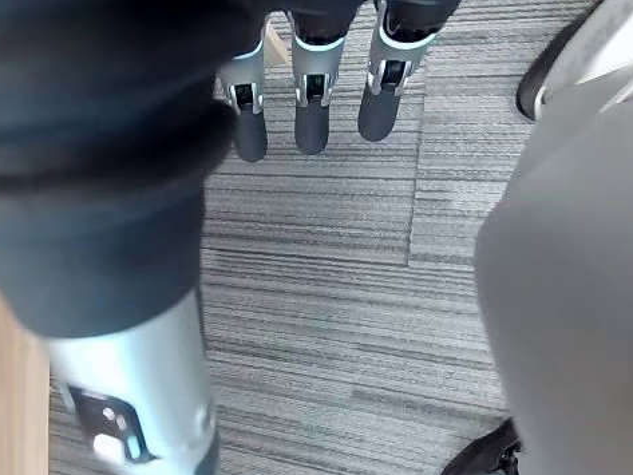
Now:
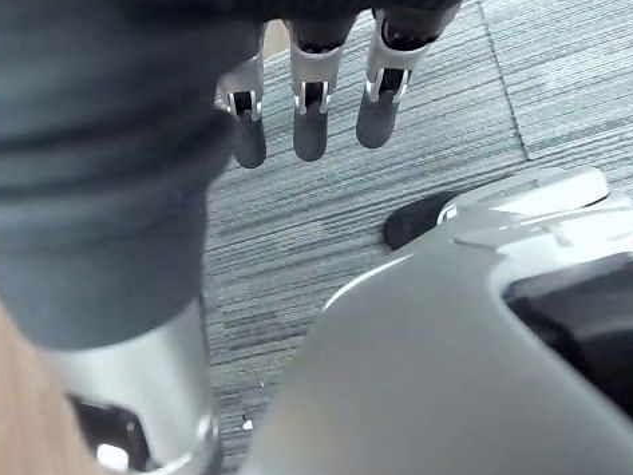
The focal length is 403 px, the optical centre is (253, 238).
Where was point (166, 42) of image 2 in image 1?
on the gripper
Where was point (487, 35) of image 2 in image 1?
[418, 132]
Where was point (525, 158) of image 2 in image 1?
[407, 262]
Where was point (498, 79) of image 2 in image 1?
[412, 179]
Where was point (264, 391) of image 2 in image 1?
hidden
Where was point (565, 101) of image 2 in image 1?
[462, 224]
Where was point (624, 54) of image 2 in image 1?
hidden
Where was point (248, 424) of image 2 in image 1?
hidden
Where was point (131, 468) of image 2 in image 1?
on the gripper
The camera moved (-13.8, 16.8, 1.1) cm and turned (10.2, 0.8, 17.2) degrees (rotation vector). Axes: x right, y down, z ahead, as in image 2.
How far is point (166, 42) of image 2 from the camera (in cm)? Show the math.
In image 1: it moves with the camera, so can't triangulate
Estimated depth ≈ 4.8 cm
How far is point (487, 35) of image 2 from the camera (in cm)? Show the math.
In image 1: (418, 132)
Lens distortion: small
With the camera's turn undone = (418, 132) rotated by (-10.2, -0.8, -17.2) degrees = (379, 165)
Shift in y = 165 - 35 = 130 px
Pixels from centre = 165 - 238 = -73 px
Depth = (focal length * move down - pixels from centre * move ahead) / shift = (403 * 16.8 - (-73) * 1.1) / 130 = (6770.4 - (-80.3)) / 130 = 6850.7 / 130 = 52.7 cm
